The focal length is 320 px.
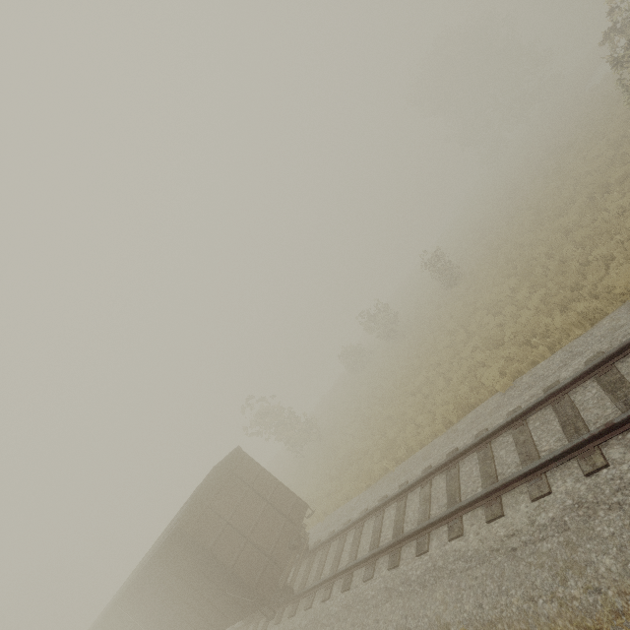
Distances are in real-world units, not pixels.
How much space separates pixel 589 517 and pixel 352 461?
42.4 feet

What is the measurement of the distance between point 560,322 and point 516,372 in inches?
74.7

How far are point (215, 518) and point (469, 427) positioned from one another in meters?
8.63

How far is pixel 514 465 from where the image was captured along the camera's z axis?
6672 mm

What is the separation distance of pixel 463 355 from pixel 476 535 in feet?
25.9

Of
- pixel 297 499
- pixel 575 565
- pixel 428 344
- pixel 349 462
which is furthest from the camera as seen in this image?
pixel 428 344

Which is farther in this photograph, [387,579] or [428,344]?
[428,344]

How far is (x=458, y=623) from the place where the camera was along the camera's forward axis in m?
5.63

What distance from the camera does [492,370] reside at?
9750mm

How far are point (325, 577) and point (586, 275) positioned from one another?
12.6 metres

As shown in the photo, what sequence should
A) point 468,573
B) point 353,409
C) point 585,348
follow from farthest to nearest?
point 353,409 → point 585,348 → point 468,573

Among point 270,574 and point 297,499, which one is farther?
point 297,499

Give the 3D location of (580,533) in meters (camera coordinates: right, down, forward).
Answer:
(4.12, 3.39, 4.89)

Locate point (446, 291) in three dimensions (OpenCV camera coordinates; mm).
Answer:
(9674, -1703, 23188)

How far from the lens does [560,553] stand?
16.2ft

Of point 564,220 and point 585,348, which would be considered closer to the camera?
point 585,348

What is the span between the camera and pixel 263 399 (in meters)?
25.4

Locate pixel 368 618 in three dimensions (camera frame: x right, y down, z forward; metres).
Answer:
(1.28, 7.25, 7.52)

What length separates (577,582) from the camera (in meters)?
4.53

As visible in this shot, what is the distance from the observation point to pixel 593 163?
602 inches
